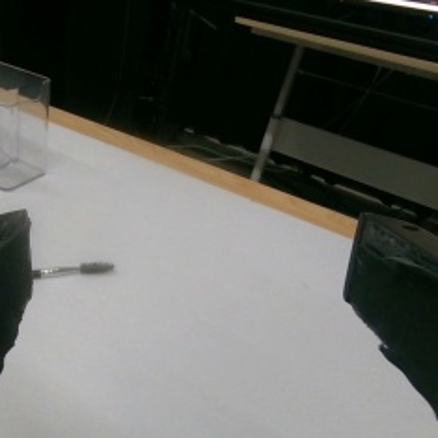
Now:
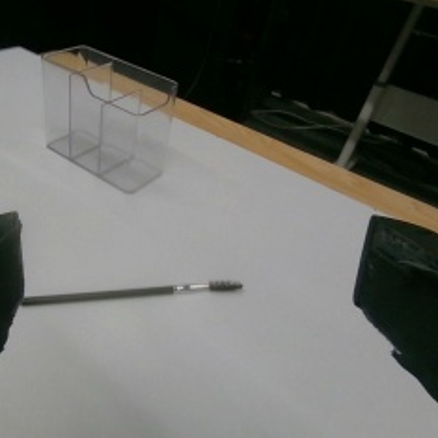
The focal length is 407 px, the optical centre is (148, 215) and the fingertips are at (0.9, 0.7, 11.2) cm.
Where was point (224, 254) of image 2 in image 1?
[101, 241]
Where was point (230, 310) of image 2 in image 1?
[101, 291]
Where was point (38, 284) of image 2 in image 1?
out of view
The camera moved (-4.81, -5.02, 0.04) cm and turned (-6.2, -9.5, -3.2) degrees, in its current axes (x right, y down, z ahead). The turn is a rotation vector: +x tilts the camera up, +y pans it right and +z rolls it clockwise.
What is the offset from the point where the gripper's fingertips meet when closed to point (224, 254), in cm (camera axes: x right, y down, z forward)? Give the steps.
In image 1: (101, 241)
Lens distortion: small
Corrected for the turn = (101, 241) rotated by (6.2, 9.5, 3.2) degrees = (169, 196)
Parallax in y = 196 - 254 = -58 px
Pixels from centre = 196 - 215 = -19 px
Depth = (focal length * move down - pixels from centre * move ahead) / parallax = (407 * (-5.02) - (-19) * 0.04) / (-58) = (-2043.14 - (-0.76)) / (-58) = -2042.38 / (-58) = 35.2 cm
Right of the camera = (x - centre x) * depth / focal length = (224 - 148) * 35.2 / 407 = 6.6 cm
Down from the camera = (y - centre y) * depth / focal length = (254 - 215) * 35.2 / 407 = 3.4 cm
From the fingertips = (right, down, depth) - fingertips = (6.6, 3.4, 35.2) - (0.9, 0.7, 11.2) = (5.7, 2.7, 24.0) cm
Would closing now pinch that exact spot? no
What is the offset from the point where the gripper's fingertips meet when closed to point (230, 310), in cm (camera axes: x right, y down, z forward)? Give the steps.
In image 1: (101, 291)
Lens distortion: small
Corrected for the turn = (101, 291) rotated by (6.2, 9.5, 3.2) degrees = (166, 245)
Parallax in y = 245 - 310 = -65 px
Pixels from centre = 245 - 215 = 30 px
Depth = (focal length * move down - pixels from centre * move ahead) / parallax = (407 * (-5.02) - 30 * 0.04) / (-65) = (-2043.14 - 1.2) / (-65) = -2044.34 / (-65) = 31.5 cm
Right of the camera = (x - centre x) * depth / focal length = (230 - 148) * 31.5 / 407 = 6.3 cm
Down from the camera = (y - centre y) * depth / focal length = (310 - 215) * 31.5 / 407 = 7.4 cm
From the fingertips = (right, down, depth) - fingertips = (6.3, 7.4, 31.5) - (0.9, 0.7, 11.2) = (5.4, 6.7, 20.3) cm
Would closing now pinch that exact spot? no
